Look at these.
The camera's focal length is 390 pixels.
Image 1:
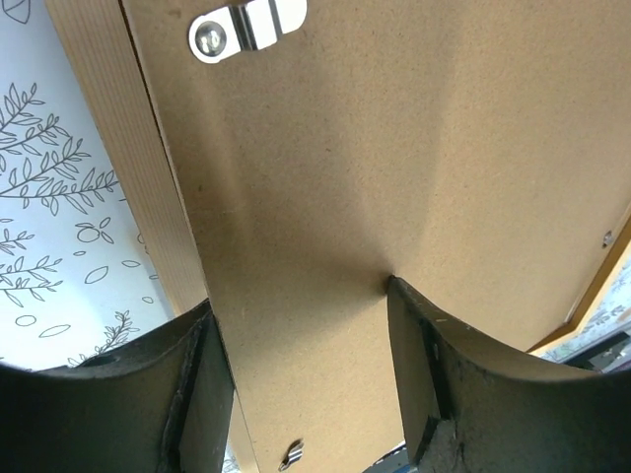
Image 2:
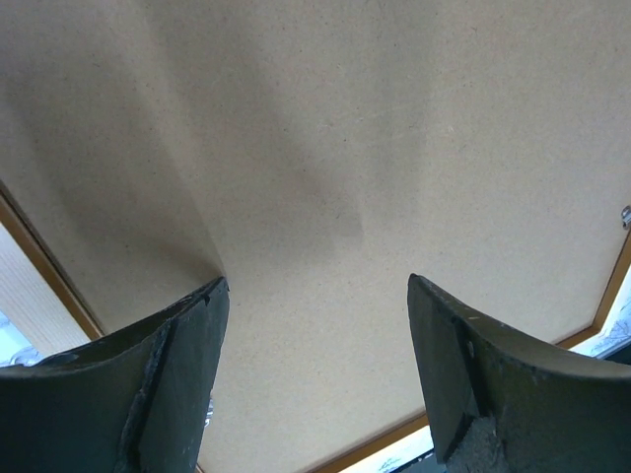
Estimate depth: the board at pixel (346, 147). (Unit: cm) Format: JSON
{"estimate_cm": 15.3}

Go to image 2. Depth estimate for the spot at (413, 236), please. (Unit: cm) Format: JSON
{"estimate_cm": 19.2}

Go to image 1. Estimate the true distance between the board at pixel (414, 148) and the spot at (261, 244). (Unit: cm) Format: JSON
{"estimate_cm": 5.6}

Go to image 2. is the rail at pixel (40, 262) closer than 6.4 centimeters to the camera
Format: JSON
{"estimate": false}

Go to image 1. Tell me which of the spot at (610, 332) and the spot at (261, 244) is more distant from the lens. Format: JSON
{"estimate": "spot at (610, 332)"}

